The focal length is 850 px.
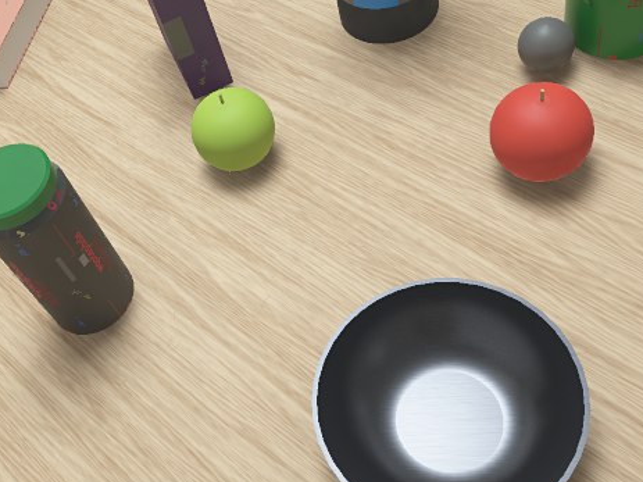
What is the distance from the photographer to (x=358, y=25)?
724mm

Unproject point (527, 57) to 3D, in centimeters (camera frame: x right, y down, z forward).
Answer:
(15.8, -14.2, 66.1)

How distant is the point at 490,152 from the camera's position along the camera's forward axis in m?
0.647

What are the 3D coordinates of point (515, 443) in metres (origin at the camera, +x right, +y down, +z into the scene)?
(0.115, 0.120, 0.518)

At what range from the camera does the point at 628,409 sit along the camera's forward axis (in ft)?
1.717

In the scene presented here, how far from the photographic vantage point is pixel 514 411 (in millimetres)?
529

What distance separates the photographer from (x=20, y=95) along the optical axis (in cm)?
78.0

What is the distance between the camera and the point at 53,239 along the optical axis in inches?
20.58

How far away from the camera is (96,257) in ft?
1.855

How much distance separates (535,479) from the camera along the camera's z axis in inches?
19.23

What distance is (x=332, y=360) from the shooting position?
53.2cm
